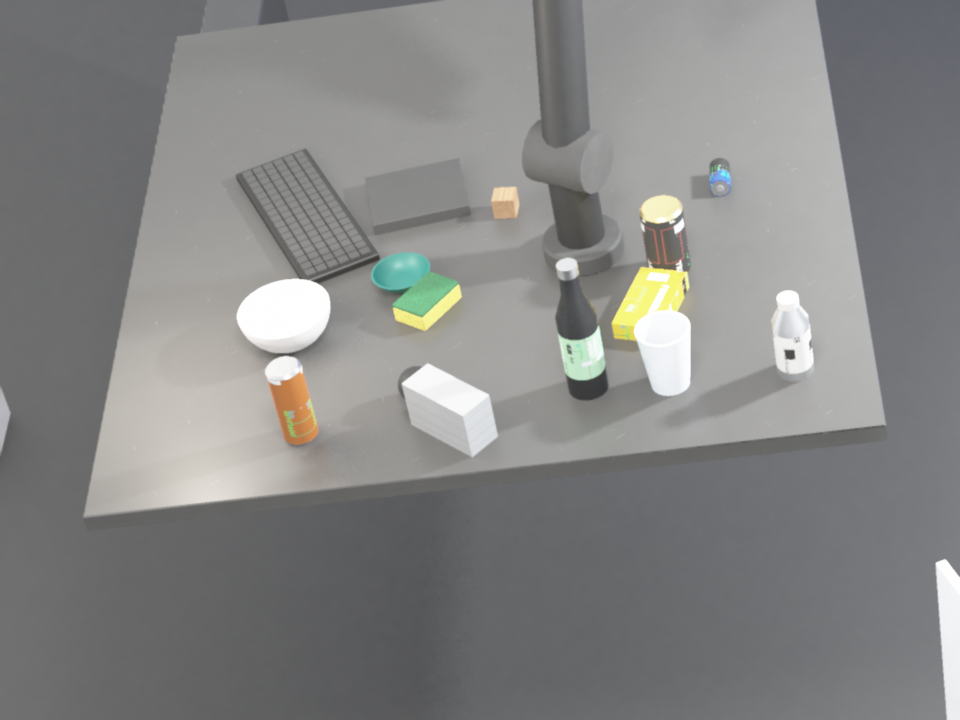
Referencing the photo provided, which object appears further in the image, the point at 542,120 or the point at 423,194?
the point at 423,194

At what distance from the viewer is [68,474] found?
16.960 feet

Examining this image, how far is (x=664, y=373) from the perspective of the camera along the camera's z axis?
3686mm

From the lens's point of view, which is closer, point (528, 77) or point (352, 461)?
point (352, 461)

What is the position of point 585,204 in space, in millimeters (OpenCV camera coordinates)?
(162, -239, 3918)

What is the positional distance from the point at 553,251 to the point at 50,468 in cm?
161.8

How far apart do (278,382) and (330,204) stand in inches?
23.31

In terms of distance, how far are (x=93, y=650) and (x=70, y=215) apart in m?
1.445

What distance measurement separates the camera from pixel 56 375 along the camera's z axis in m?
5.430

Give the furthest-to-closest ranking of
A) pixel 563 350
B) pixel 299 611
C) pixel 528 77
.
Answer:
pixel 299 611 → pixel 528 77 → pixel 563 350

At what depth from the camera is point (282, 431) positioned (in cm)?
376.9

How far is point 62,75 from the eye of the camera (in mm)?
6373

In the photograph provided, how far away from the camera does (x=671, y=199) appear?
3.882 metres

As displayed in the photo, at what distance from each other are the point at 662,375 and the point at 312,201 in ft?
2.666

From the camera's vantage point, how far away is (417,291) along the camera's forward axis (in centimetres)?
395.9

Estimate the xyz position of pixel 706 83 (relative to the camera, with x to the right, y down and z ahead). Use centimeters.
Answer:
(38.5, -47.0, 432.7)

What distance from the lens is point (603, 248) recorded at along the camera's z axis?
3.961m
